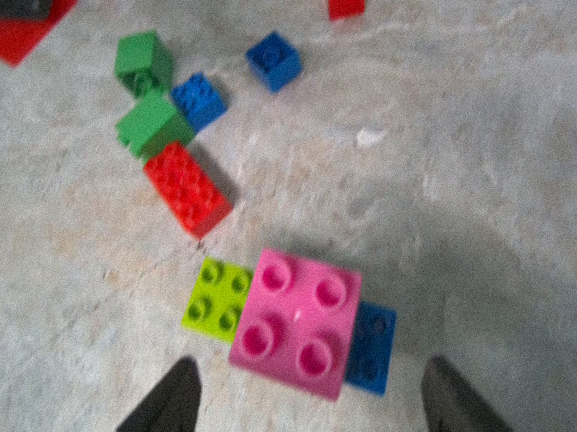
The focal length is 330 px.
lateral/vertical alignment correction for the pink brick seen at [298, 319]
2 mm left; 5 mm up
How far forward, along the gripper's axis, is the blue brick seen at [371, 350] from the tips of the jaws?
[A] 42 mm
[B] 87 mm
[A] 42 mm
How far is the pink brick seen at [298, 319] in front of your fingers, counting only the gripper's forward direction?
15 mm
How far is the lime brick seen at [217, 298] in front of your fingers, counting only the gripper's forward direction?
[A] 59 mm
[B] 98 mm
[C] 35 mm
[A] 59 mm
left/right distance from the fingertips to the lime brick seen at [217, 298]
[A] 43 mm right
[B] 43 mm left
[B] 43 mm left
